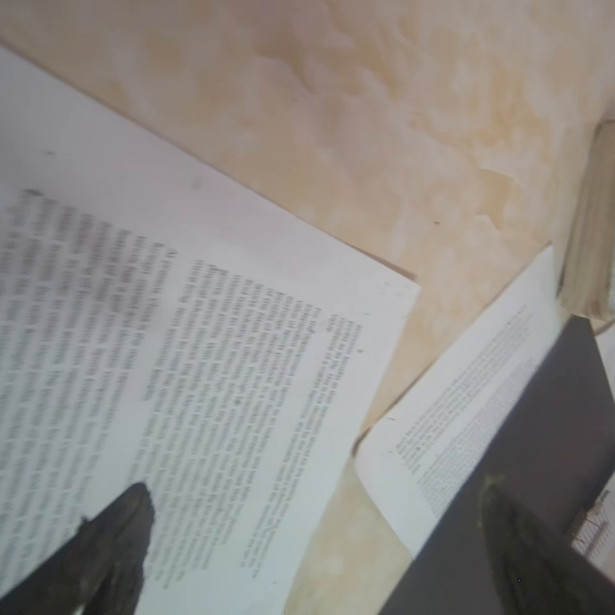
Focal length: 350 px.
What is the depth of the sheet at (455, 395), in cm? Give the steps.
Actual span ≈ 21.8 cm
Edges: (380, 511), (552, 249)
Span in pixels = √((552 − 380)² + (511 − 249)²) = 313 px
Depth = focal length × actual span / span in pixels = 350 × 21.8 / 313 = 24.4 cm
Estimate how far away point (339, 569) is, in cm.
23.1
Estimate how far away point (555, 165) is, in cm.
23.4
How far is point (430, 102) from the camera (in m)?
0.173
